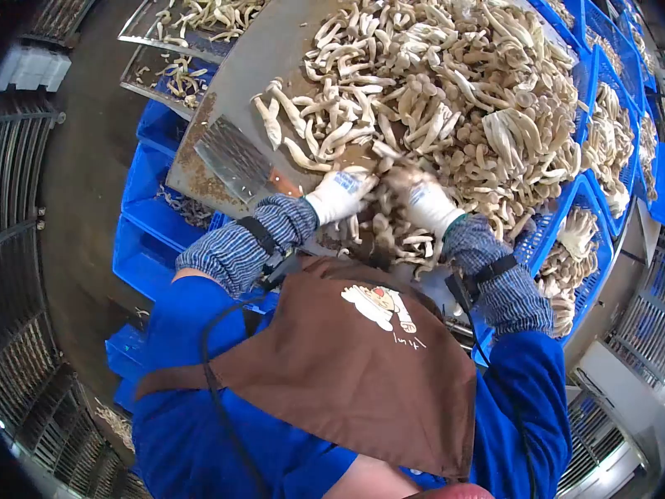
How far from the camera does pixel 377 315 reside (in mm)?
306

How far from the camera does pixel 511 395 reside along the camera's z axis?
215mm

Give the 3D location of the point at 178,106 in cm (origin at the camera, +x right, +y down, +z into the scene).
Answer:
(-53.3, -48.3, 64.8)

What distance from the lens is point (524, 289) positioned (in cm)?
29.6

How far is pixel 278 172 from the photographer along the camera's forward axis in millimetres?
496

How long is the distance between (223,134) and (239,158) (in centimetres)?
6.9

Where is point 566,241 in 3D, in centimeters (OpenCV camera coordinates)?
(63.7, -2.3, 47.4)

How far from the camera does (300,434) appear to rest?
148 millimetres

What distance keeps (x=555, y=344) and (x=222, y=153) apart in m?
0.685

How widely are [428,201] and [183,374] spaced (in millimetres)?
441

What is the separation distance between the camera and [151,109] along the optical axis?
793mm

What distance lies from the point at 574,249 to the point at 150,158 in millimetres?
1711

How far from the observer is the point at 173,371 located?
0.172 meters

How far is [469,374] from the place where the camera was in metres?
0.217

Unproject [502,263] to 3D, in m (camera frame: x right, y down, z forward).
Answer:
(0.263, 0.022, 0.331)

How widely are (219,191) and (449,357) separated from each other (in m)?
0.528

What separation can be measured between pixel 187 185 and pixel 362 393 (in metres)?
0.540

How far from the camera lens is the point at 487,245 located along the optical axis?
1.160 ft
